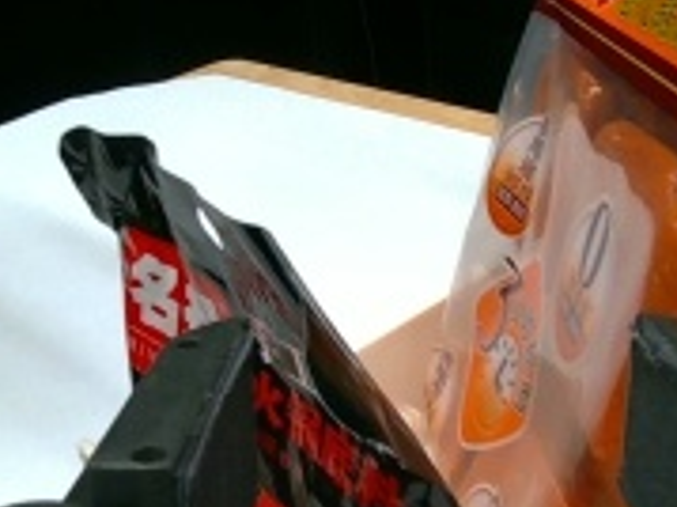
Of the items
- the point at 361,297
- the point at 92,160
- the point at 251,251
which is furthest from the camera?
the point at 361,297

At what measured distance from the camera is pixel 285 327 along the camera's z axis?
0.385 feet

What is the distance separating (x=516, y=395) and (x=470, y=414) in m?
0.030

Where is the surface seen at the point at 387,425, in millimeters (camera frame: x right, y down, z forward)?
(7, 25, 117)

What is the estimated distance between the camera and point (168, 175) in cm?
15.4

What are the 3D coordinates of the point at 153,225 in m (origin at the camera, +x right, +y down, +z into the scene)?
(-0.038, -0.005, 0.170)

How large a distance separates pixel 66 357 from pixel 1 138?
32.4 centimetres

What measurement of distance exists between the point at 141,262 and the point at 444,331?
12.2 cm

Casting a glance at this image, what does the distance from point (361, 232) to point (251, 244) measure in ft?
1.136

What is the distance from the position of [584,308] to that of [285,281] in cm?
8.7

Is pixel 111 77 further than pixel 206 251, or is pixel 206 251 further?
pixel 111 77

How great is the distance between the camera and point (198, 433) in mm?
75

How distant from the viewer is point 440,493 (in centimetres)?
11.2

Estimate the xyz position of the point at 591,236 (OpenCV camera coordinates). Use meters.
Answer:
(0.055, -0.004, 0.176)

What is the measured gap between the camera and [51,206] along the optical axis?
1.763ft

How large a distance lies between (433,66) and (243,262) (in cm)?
166.5

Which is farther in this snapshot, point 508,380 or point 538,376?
point 508,380

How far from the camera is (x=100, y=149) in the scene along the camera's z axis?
0.575 ft

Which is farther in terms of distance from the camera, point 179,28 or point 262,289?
point 179,28

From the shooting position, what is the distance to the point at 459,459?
0.769 ft

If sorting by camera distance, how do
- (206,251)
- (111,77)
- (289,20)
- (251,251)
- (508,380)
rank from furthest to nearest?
(289,20) > (111,77) > (508,380) > (206,251) > (251,251)

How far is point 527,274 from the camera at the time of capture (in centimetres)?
21.9

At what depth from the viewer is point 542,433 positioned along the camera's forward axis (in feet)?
0.606
